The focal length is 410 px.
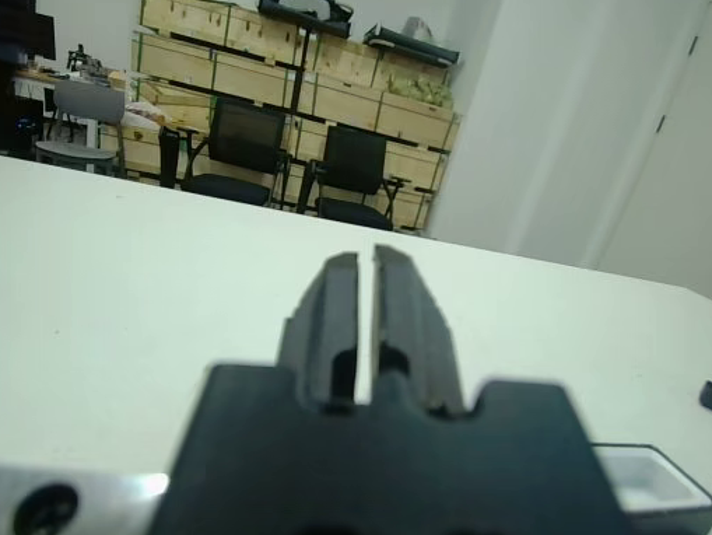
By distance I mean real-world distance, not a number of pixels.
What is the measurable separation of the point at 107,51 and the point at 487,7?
242.2 centimetres

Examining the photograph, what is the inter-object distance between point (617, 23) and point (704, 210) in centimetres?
108.9

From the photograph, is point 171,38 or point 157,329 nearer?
point 157,329

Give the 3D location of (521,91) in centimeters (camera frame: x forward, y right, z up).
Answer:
(233.6, 91.4, 96.9)

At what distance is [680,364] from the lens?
424 millimetres

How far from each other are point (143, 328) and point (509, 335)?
1.043 ft

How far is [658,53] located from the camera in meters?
2.28

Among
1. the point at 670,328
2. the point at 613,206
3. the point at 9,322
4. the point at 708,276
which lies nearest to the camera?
the point at 9,322

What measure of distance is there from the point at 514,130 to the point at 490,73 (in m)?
0.34

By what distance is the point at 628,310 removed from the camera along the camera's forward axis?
0.56m

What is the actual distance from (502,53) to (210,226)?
2.29 metres

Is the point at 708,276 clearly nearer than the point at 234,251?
No

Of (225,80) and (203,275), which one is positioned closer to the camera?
(203,275)

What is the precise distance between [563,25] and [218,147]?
191.9 centimetres

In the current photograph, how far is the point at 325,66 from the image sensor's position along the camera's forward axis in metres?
2.49

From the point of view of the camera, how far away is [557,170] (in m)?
2.49

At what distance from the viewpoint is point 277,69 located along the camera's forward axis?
243.4 cm

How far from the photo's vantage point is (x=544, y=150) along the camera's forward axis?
245.0 cm

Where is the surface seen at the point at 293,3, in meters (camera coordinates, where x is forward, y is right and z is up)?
(2.316, -0.336, 1.410)

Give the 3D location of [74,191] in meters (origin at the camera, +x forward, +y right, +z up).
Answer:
(0.496, -0.329, 0.089)

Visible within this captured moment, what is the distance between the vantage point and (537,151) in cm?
245.2

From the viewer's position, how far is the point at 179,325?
289 millimetres

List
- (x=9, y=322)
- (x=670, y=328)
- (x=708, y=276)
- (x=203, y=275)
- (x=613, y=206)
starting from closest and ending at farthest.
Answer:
1. (x=9, y=322)
2. (x=203, y=275)
3. (x=670, y=328)
4. (x=708, y=276)
5. (x=613, y=206)
